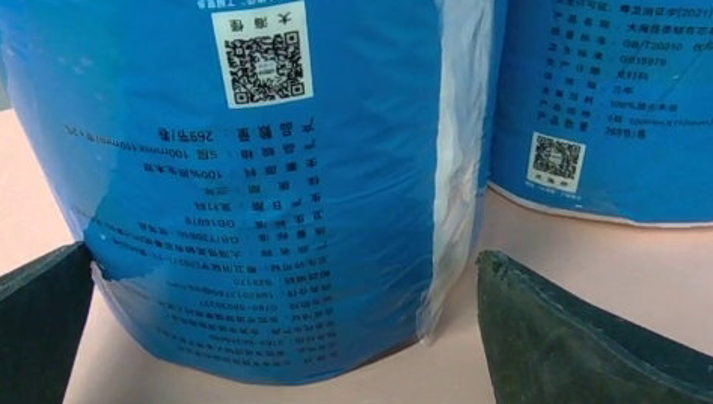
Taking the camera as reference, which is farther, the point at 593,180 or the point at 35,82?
the point at 593,180

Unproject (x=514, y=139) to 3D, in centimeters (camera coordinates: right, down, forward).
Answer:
(4.1, -1.7, 17.6)

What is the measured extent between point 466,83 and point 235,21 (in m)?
0.048

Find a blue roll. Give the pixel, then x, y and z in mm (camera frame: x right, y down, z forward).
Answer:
[257,124], at (-16, -12, 100)

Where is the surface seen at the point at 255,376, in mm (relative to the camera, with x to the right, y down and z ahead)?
(-23, 39, 148)

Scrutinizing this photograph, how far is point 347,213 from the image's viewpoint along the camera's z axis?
0.390ft

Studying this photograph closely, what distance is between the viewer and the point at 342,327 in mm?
141

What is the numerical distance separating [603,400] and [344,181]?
0.052 metres

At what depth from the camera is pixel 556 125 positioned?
0.166m

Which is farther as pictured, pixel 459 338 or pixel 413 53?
pixel 459 338

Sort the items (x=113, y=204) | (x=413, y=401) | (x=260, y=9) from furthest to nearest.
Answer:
(x=413, y=401) → (x=113, y=204) → (x=260, y=9)

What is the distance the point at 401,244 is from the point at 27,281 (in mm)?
71

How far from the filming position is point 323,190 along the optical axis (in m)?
0.113

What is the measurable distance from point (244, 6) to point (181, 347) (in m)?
0.088

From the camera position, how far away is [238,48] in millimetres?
90

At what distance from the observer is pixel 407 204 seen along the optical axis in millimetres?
125

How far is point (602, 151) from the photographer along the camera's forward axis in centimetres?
16.6

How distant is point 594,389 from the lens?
3.57 inches
